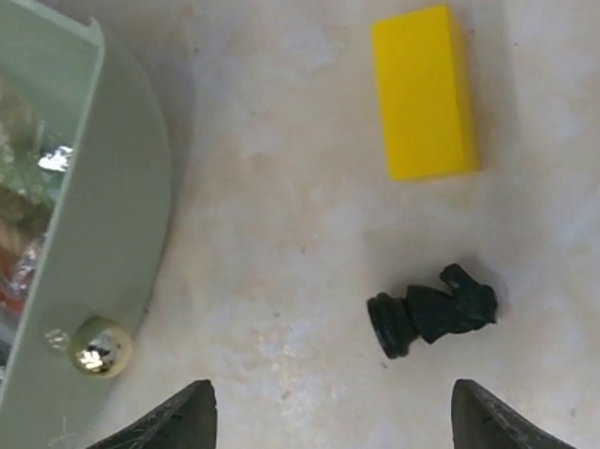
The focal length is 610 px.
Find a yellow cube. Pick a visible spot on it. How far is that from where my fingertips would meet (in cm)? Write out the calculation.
Where the fingertips would meet: at (334, 392), depth ≈ 14.9 cm
Yellow cube: at (426, 114), depth ≈ 18.7 cm
Ahead = object depth - fingertip depth = 18.7 - 14.9 = 3.8 cm
Right of the fingertips ≈ 2.7 cm
Down from the fingertips ≈ -8.0 cm
Distance = √(ahead² + right² + down²) = √(3.8² + 2.7² + (-8.0)²) = 9.3 cm
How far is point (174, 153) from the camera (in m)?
0.252
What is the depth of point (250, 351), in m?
0.253
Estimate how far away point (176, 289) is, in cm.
26.2
